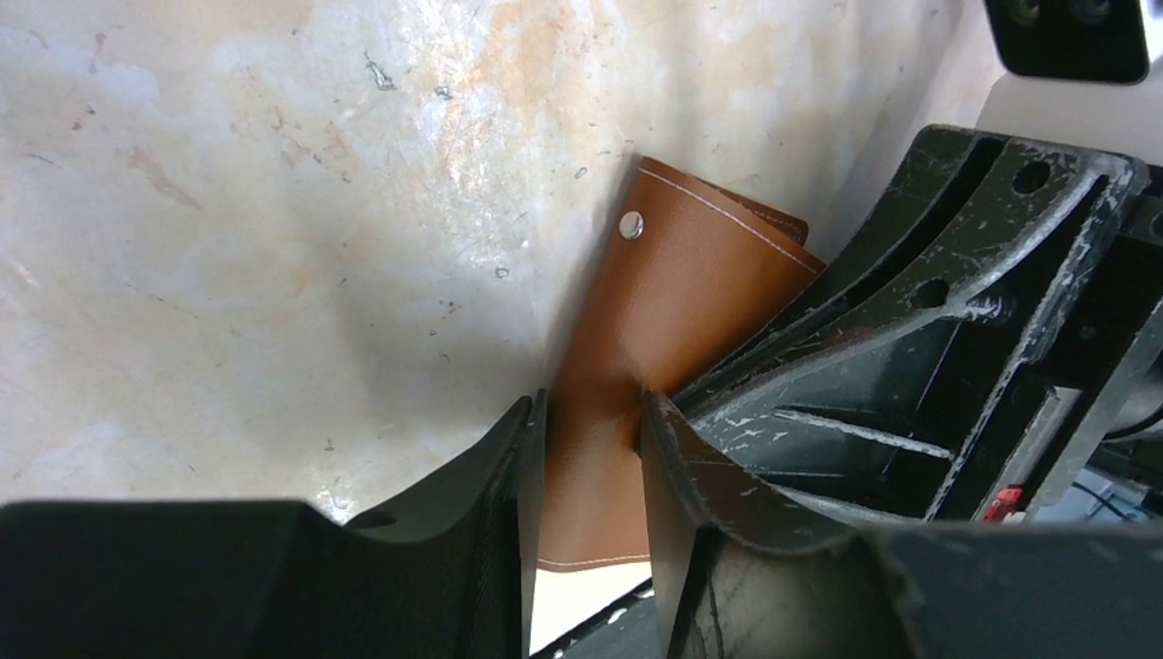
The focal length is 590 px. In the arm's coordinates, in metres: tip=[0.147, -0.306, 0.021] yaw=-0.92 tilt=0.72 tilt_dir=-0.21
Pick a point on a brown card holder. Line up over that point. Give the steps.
Brown card holder: pixel (708, 264)
Spot straight below the gripper: (591, 406)
Offset right in the image ≈ 0.033 m
Offset up in the image ≈ 0.033 m
Image right, in the arm's axes = (cos(yaw), sin(yaw)) = (cos(-0.92), sin(-0.92)) = (0.606, -0.796)
Image up, in the arm's axes = (-sin(yaw), cos(yaw)) = (0.796, 0.606)
Move = offset right × image right + offset up × image up = 0.033 × (0.606, -0.796) + 0.033 × (0.796, 0.606) = (0.046, -0.006) m
Goal = tip + move = (0.147, -0.306) + (0.046, -0.006) = (0.193, -0.312) m
Distance to move = √(0.046² + (-0.006)²) = 0.046 m
Lined up already (within 0.02 m)? 0.046 ≥ 0.02, so no
